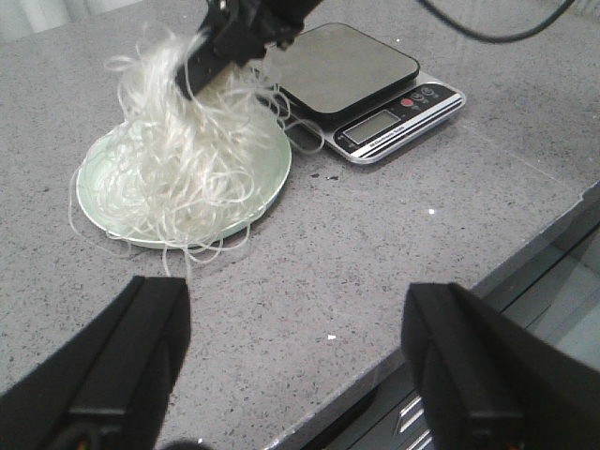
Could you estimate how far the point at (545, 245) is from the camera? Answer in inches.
15

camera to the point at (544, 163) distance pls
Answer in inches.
16

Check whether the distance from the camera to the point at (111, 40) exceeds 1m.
No

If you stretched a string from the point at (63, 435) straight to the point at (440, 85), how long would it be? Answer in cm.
46

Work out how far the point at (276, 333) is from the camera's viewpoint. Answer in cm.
31

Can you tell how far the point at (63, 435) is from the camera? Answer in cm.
7

